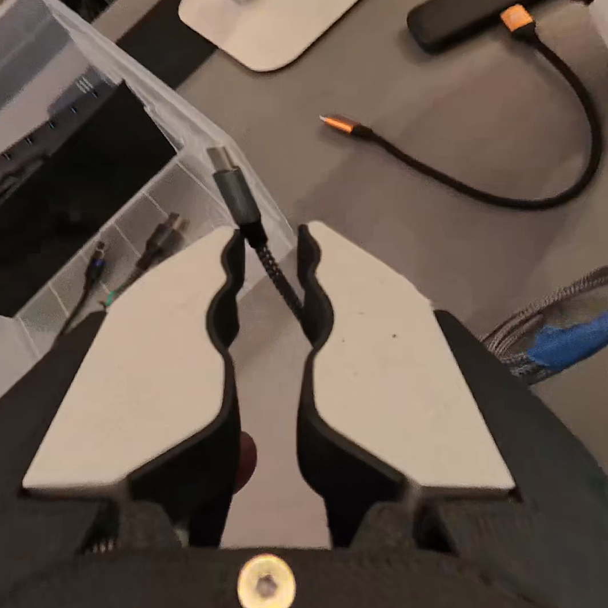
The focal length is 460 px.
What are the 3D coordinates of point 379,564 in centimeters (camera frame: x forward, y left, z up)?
(5.4, -0.8, -2.8)

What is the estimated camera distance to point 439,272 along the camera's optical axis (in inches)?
10.15

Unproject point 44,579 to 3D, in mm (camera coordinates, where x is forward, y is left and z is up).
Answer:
(50, 28, -29)

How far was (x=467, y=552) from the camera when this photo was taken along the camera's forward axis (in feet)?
0.196

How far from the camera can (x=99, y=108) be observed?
0.279m

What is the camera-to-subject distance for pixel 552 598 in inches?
2.24

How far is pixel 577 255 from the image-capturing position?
24.0 cm

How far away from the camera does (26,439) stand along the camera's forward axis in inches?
2.64

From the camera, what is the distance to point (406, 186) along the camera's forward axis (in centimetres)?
28.0

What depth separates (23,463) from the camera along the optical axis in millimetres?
64

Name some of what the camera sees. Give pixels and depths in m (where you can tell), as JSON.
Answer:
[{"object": "grey table", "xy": [404, 212], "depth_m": 0.275}, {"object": "black orange-tipped cable", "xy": [598, 136]}]
